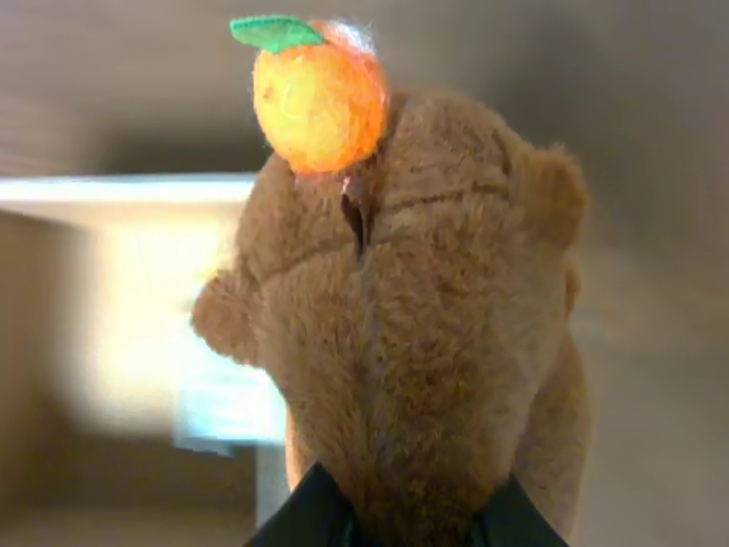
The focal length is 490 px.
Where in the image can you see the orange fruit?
(318, 99)
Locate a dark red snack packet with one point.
Not visible.
